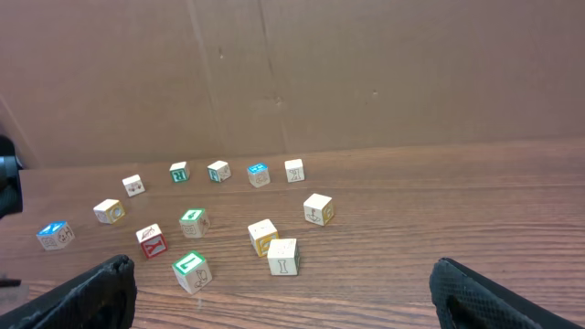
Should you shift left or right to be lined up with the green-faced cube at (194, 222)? Left.
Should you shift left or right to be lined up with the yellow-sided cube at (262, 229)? Left.
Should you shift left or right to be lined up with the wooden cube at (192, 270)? Left.
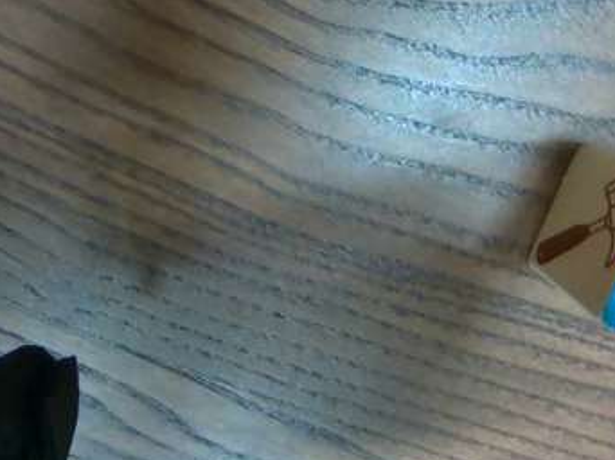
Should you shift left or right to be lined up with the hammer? Right.
